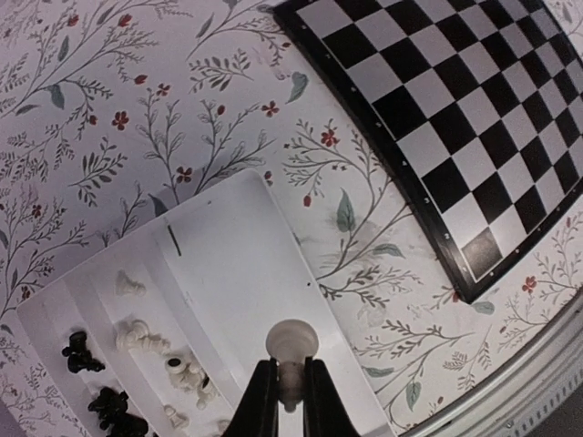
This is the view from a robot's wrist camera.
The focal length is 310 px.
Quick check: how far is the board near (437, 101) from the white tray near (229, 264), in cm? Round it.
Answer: Straight line: 20 cm.
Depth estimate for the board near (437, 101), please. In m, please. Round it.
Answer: Close to 0.21 m.
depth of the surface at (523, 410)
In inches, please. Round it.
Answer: It's about 9 in away.
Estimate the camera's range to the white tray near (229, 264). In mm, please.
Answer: Somewhere near 230 mm.
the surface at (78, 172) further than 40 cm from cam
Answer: No
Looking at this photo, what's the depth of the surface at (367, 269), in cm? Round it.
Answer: About 23 cm.
